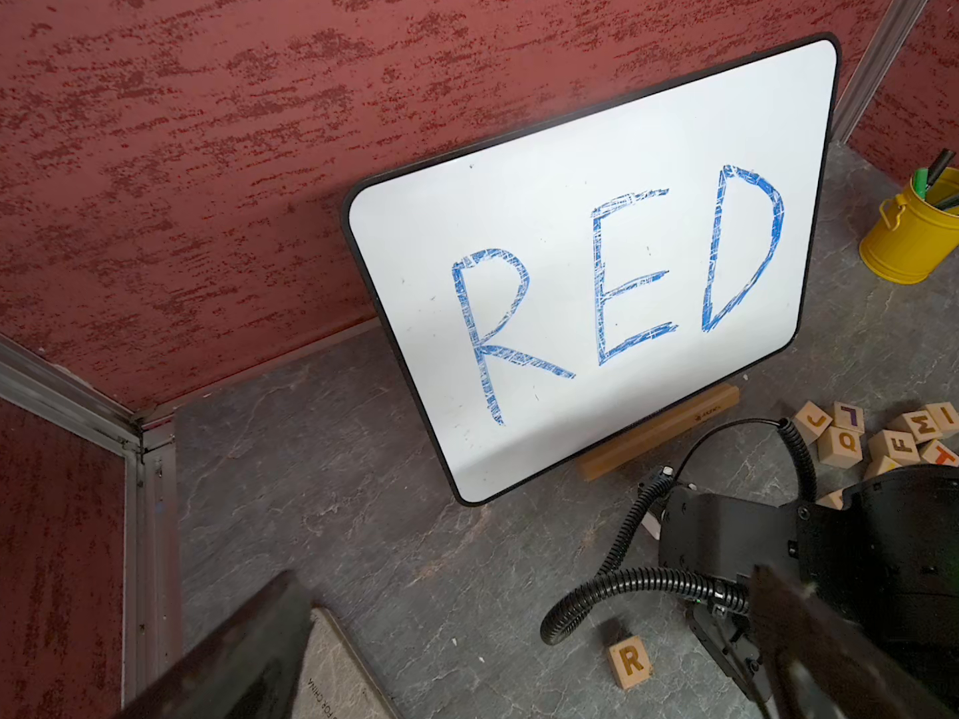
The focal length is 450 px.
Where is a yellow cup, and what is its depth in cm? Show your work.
Pixel: (916, 233)
Edges: (898, 194), (948, 255)
Size in the image = √((948 − 898)² + (255 − 194)²) = 79 px
Physical size ≈ 9.8 cm
Distance = focal length × physical size ÷ size in the image = 450 × 9.8 ÷ 79 = 55.8 cm
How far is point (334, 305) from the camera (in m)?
0.59
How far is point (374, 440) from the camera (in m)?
0.52
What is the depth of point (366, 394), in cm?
55.7
